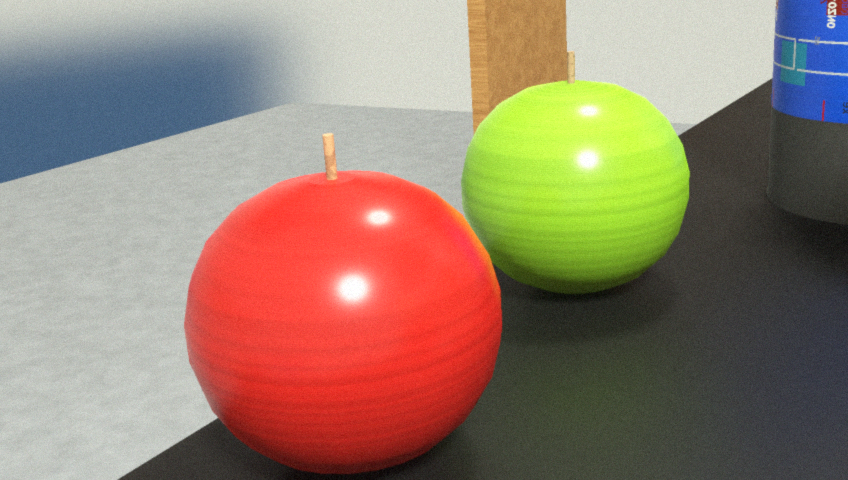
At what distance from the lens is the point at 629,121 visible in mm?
301

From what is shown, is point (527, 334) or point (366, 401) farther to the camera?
point (527, 334)

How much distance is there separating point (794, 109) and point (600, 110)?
0.130 metres

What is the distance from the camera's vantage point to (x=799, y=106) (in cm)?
38.8

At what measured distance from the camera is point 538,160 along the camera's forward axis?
0.297 meters

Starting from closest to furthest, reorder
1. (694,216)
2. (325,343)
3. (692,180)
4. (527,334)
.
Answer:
(325,343) → (527,334) → (694,216) → (692,180)

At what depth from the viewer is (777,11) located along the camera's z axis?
1.308ft

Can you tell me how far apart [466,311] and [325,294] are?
32 millimetres

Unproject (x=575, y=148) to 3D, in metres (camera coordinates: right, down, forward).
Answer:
(0.046, -0.028, 0.295)

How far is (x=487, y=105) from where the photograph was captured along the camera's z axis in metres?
1.883

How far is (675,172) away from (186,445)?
168mm

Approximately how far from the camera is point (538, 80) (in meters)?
2.043

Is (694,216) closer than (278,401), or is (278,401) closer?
(278,401)

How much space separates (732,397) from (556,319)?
0.070 meters

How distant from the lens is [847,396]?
9.92 inches

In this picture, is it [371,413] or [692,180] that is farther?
[692,180]

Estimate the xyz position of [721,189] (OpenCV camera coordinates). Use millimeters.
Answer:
(134, -23, 442)

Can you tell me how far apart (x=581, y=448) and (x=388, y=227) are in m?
0.076

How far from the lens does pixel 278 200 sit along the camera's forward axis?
21.5 centimetres

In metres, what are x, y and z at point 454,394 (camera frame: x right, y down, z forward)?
(0.007, 0.033, 0.211)

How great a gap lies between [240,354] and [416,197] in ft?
0.171

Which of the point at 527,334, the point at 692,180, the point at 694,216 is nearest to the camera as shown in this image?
the point at 527,334

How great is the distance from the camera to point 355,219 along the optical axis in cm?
20.6
